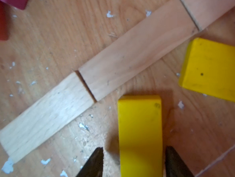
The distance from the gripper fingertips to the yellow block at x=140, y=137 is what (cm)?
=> Around 1.8 centimeters to the yellow block at x=140, y=137.
